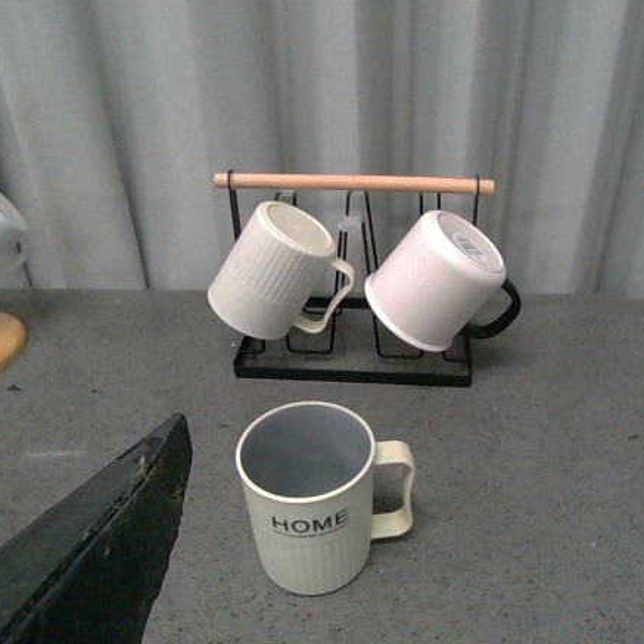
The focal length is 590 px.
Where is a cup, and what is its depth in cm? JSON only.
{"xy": [317, 498], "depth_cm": 32.1}
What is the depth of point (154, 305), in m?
0.669
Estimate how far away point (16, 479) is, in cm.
45.0
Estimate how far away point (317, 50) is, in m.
0.573
